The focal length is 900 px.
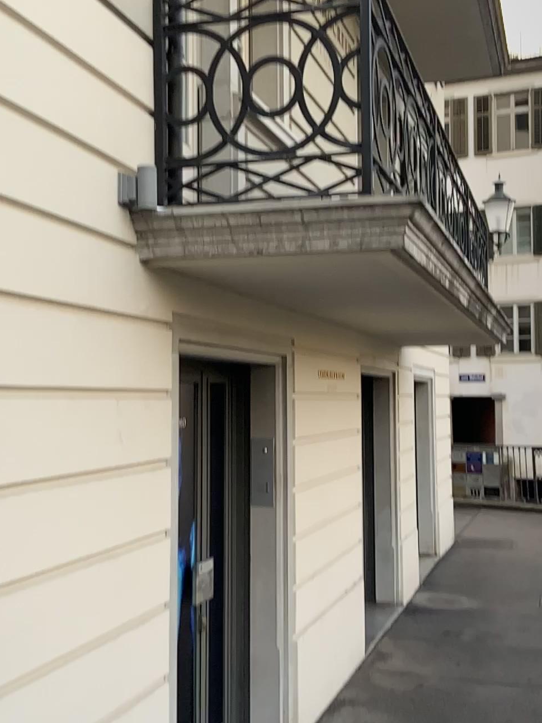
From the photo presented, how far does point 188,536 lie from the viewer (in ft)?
15.7

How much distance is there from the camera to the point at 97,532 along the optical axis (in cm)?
305

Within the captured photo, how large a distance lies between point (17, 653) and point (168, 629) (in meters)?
0.92

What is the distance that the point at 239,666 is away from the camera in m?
4.95

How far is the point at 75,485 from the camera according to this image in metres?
2.93

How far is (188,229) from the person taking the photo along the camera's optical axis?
3212 millimetres

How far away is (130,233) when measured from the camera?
3.29m

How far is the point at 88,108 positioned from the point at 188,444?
2221 millimetres

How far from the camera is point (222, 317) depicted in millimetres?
4249

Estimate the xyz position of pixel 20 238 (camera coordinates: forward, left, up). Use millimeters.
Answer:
(2634, 727, 359)

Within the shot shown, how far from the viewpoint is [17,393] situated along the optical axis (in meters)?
2.61

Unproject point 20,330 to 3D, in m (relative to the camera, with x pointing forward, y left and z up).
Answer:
(2.63, 0.72, 0.09)

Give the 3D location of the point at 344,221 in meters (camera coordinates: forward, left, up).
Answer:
(3.10, -0.26, 0.49)

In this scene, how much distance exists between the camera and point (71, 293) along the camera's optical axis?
2.90m
